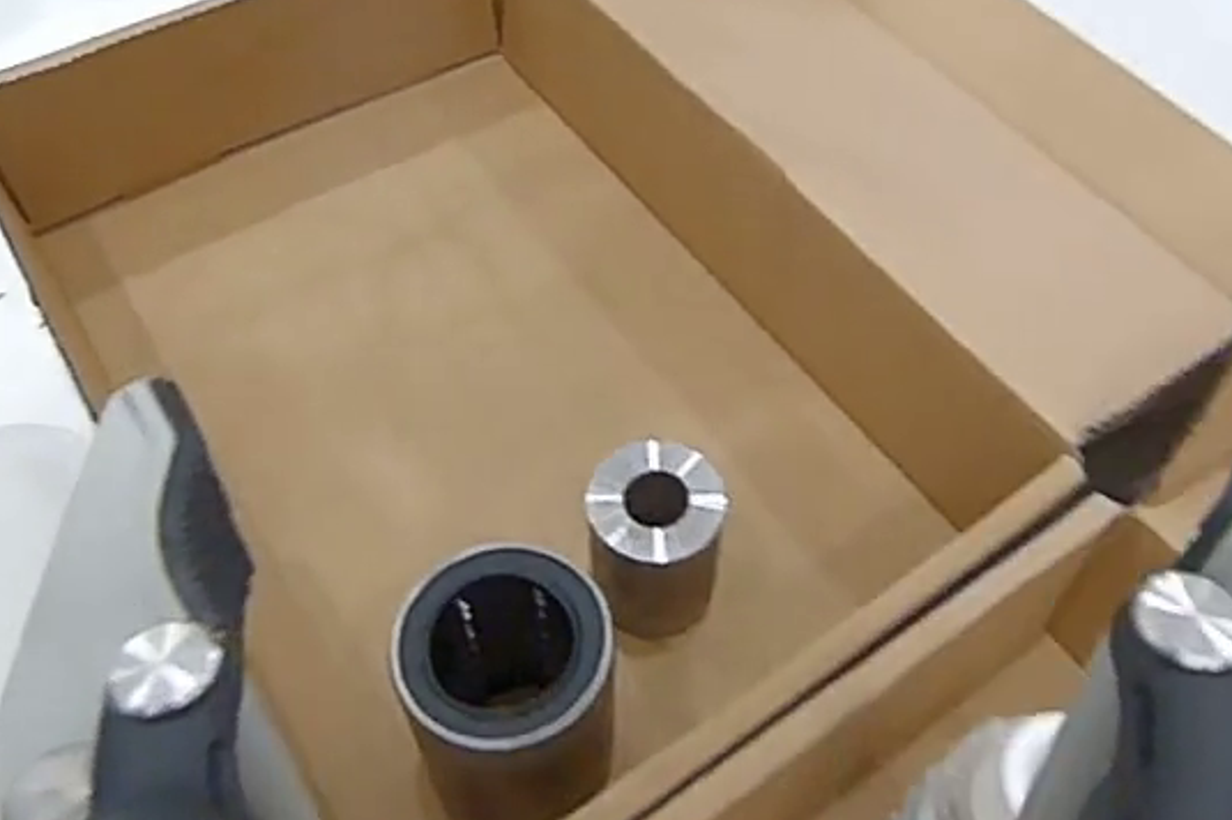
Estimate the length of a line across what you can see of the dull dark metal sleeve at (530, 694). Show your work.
True span ≈ 4.9 cm
Edge pixels: (397, 694), (613, 694)
Apparent span = 613 - 397 = 216 px
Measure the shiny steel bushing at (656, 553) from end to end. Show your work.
True span ≈ 5.9 cm
Edge pixels: (656, 441), (656, 639)
Apparent span = 639 - 441 = 198 px
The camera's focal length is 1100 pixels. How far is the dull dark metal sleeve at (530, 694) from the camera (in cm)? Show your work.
Depth = focal length · true span / apparent span = 1100 · 4.9 / 216 = 25.0 cm
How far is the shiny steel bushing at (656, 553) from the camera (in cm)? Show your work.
Depth = focal length · true span / apparent span = 1100 · 5.9 / 198 = 32.8 cm
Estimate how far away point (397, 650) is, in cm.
25.5
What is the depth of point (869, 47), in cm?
51.9
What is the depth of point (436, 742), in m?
0.252
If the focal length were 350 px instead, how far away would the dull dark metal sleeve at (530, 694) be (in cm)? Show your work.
Depth = focal length · true span / apparent span = 350 · 4.9 / 216 = 7.9 cm
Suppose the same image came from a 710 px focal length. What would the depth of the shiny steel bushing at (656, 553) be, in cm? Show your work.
Depth = focal length · true span / apparent span = 710 · 5.9 / 198 = 21.2 cm
